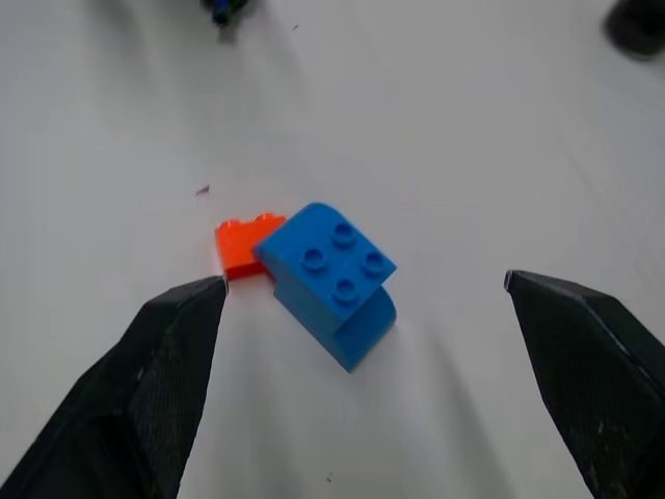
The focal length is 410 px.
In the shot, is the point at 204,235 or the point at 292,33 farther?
the point at 292,33

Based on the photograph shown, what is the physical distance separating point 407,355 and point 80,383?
0.14 metres

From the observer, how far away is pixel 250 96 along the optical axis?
0.23m

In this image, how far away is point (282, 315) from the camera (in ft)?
0.58

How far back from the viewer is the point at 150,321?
72 mm

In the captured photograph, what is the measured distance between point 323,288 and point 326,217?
0.101 feet

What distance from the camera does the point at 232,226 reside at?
0.599ft

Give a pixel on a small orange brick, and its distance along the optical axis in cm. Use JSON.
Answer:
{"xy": [244, 246], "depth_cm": 17.8}

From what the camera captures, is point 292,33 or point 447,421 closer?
point 447,421

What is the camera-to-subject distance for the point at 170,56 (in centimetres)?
22.9

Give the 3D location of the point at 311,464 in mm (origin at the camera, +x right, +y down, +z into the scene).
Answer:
(-6, 82, 155)

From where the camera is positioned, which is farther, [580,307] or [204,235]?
[204,235]

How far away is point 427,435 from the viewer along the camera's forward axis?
16.9cm

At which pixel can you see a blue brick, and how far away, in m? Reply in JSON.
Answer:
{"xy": [330, 279], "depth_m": 0.151}

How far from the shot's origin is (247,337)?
17.1 centimetres

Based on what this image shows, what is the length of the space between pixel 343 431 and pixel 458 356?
0.208ft

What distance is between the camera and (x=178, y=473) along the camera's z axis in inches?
2.81

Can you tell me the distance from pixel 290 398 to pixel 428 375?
6.2cm

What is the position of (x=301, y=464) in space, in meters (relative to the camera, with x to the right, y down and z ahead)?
(-0.010, 0.081, 0.154)
